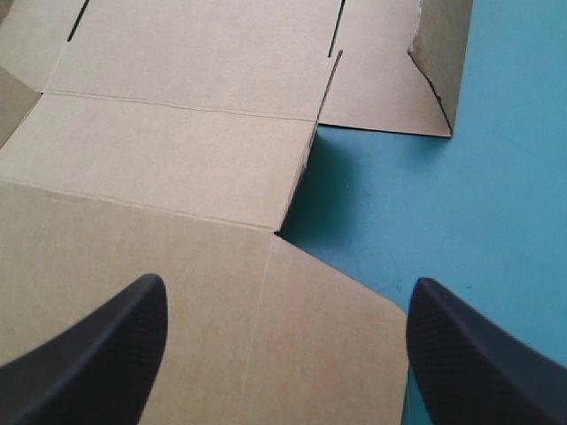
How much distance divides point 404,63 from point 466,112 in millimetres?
62

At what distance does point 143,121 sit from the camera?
1.269 ft

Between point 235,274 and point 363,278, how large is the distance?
0.092m

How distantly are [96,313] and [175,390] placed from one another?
0.770ft

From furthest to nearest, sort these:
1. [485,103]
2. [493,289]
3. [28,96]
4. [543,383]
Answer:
1. [28,96]
2. [485,103]
3. [493,289]
4. [543,383]

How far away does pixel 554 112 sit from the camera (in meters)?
0.300

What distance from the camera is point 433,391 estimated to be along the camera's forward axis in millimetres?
104

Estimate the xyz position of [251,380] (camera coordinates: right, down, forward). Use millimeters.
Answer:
(-20, 124, 290)

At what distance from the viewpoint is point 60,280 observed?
0.352 m

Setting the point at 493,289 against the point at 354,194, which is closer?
the point at 493,289

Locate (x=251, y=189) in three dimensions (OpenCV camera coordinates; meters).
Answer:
(-0.024, -0.001, 0.338)

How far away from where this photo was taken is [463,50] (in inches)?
12.75

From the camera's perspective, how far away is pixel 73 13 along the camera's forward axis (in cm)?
45.6

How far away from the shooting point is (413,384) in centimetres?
26.8

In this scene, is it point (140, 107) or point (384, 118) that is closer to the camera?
point (384, 118)

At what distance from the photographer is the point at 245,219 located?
33.0cm

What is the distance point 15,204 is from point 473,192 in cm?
37.5

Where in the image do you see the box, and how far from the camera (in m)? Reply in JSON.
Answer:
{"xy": [178, 169], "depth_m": 0.361}
